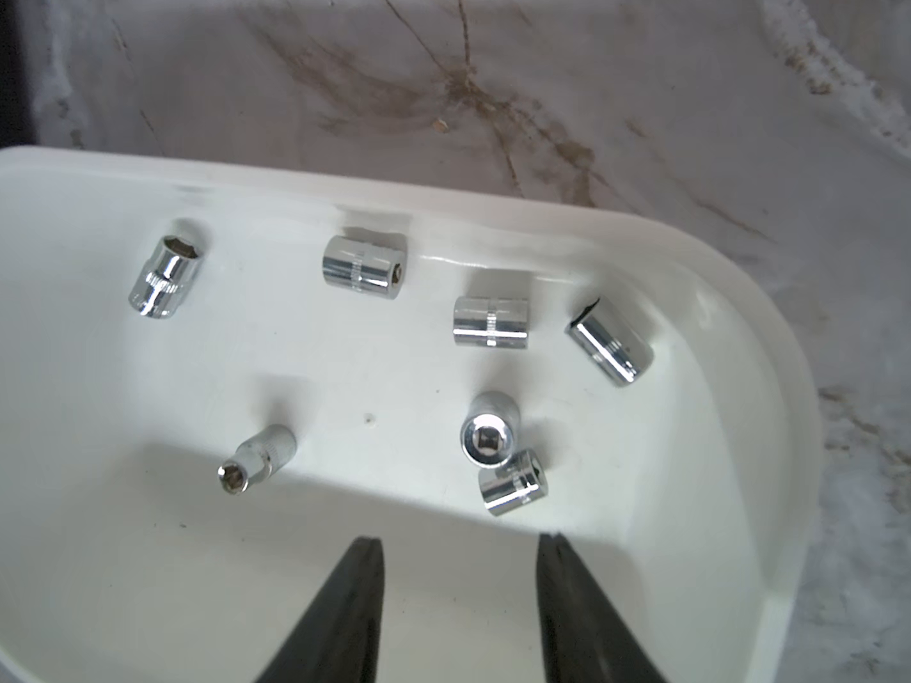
> Reading the objects left to right like words in a sentence, does the short socket at (166, 277) come after or before the chrome socket at (601, 330)?
before
> If tape were laid horizontally from the left edge of the picture, which would it reach only using more tape, the chrome socket at (601, 330) or the short socket at (166, 277)?
the chrome socket
